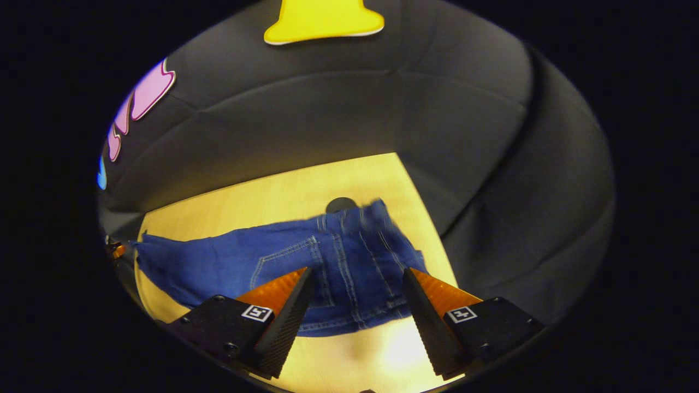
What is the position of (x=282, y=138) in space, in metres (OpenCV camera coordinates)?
(-0.110, -0.114, 0.251)

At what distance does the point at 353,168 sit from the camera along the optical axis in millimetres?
353

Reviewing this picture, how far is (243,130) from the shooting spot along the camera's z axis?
0.213 metres

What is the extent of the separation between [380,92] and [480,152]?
10.63 inches

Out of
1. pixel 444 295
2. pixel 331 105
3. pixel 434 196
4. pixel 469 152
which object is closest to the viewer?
pixel 444 295

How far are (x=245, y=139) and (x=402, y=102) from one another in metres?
0.253

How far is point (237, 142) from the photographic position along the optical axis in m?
0.234

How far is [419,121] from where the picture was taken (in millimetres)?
245

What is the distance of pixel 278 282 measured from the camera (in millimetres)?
114

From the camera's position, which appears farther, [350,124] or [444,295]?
[350,124]

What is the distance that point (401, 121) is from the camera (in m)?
0.245

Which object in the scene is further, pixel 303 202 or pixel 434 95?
pixel 303 202

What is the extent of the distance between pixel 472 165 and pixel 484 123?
0.442 feet

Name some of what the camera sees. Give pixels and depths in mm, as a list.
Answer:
- table [262, 201]: 343 mm

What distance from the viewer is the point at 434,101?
0.674ft

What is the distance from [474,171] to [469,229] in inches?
10.24

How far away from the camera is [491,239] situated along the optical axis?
0.399 metres

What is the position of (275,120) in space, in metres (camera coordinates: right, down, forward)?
(-0.109, -0.132, 0.213)
